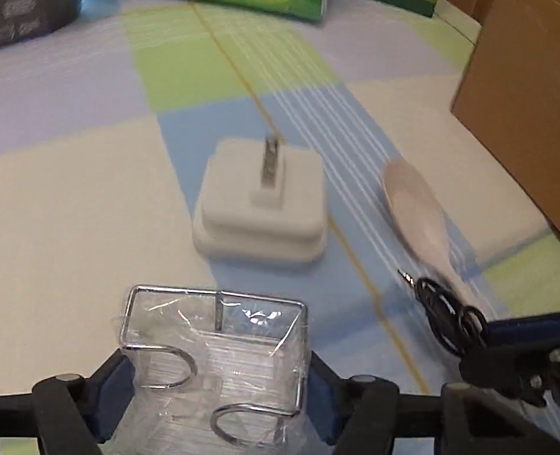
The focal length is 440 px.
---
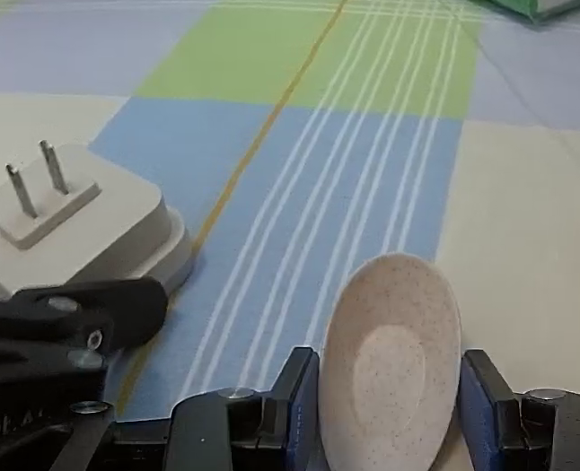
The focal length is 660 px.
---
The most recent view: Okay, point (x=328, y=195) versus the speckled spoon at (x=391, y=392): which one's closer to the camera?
It looks like the speckled spoon at (x=391, y=392) is nearer.
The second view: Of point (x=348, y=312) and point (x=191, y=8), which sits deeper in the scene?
point (x=191, y=8)
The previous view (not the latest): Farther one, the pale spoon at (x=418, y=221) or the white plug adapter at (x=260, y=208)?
The more distant is the pale spoon.
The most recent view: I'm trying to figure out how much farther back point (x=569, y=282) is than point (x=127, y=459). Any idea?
Approximately 10.4 cm.
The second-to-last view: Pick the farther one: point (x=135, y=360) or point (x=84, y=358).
That would be point (x=84, y=358).
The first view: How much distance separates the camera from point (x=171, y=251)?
Around 20.7 cm.
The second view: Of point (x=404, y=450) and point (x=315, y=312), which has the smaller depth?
It's point (x=404, y=450).
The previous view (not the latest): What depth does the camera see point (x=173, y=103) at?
It's 27.9 cm away.
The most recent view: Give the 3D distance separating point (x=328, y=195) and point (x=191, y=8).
I'd say 18.8 cm.
